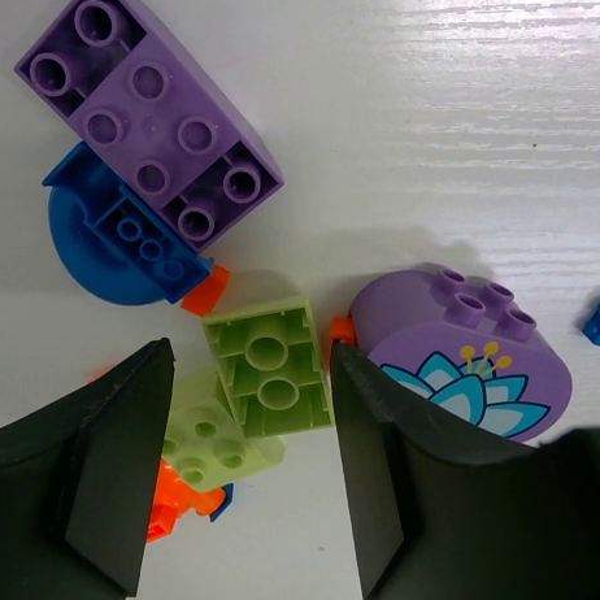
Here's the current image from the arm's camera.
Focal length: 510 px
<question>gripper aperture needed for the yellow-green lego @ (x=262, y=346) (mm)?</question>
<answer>Around 32 mm, I'd say.</answer>
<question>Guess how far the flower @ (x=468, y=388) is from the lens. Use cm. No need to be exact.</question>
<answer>Its depth is about 14 cm.</answer>
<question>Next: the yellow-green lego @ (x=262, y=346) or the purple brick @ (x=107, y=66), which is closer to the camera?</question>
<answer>It looks like the purple brick is nearer.</answer>
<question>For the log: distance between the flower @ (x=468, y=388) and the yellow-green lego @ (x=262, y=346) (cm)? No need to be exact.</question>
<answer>It's about 6 cm.</answer>
